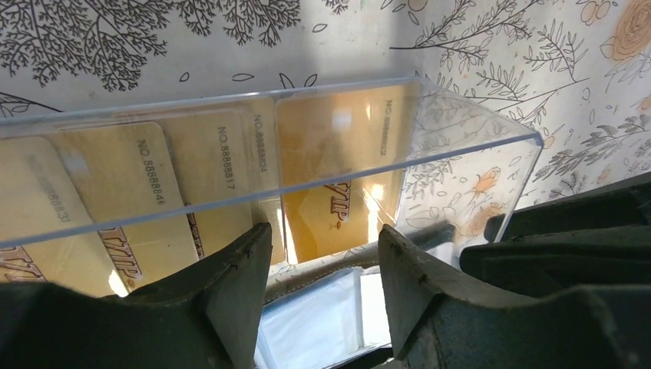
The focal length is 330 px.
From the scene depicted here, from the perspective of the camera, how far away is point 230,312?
8.6 cm

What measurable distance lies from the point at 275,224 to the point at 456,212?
0.127m

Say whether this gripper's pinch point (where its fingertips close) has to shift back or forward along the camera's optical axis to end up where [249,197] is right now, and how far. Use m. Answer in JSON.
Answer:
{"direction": "back", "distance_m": 0.026}

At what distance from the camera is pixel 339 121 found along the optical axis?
13.2cm

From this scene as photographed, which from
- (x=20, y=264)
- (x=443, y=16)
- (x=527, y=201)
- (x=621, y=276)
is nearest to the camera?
(x=621, y=276)

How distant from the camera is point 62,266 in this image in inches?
4.61

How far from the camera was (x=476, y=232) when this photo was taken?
0.239 m

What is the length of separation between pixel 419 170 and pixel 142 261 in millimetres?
139

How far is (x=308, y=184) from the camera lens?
0.134m

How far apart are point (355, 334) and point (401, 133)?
0.163 meters

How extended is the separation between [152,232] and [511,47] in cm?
17.8

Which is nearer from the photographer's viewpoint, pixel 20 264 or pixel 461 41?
pixel 20 264

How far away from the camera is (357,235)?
6.82 inches

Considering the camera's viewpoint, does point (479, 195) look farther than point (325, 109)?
Yes

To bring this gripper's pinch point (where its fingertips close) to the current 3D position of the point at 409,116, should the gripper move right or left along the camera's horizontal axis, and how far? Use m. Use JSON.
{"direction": "right", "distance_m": 0.039}

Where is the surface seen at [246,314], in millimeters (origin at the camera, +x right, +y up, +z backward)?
(-25, -40, -103)

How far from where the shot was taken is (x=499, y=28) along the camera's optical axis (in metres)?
0.147

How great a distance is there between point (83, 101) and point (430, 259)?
12.0 centimetres

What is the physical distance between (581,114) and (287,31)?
19.7cm

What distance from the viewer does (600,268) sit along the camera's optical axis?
9.4 cm

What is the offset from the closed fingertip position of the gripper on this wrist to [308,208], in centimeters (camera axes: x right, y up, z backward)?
(-0.6, 0.9, 0.1)

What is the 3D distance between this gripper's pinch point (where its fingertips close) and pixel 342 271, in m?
0.059

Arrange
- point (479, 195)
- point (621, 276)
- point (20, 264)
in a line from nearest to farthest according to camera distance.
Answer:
1. point (621, 276)
2. point (20, 264)
3. point (479, 195)

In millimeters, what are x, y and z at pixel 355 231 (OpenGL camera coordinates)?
(15, -22, -171)

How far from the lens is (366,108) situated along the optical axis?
136mm

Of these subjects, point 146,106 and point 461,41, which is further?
point 461,41

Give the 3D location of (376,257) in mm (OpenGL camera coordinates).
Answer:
(31, -44, -209)
